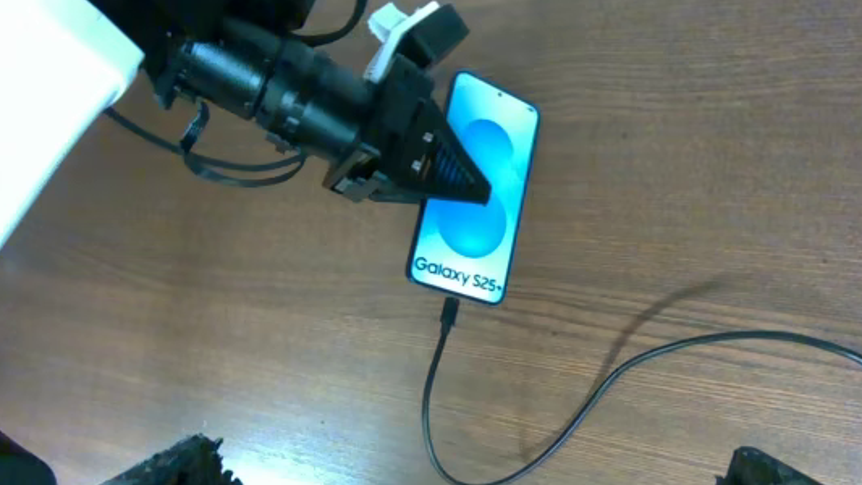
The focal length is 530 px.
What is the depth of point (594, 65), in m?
0.402
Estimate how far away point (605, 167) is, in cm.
38.7
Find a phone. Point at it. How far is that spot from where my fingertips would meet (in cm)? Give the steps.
Where the fingertips would meet: at (476, 469), depth ≈ 9.5 cm
Phone: at (461, 251), depth ≈ 37.4 cm
Forward = object depth - fingertip depth = 37.4 - 9.5 = 27.9 cm
Right of the fingertips ≈ -1.1 cm
Down from the fingertips ≈ -5.3 cm
Total distance = √(forward² + right² + down²) = √(27.9² + (-1.1)² + (-5.3)²) = 28.4 cm
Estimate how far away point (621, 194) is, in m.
0.378
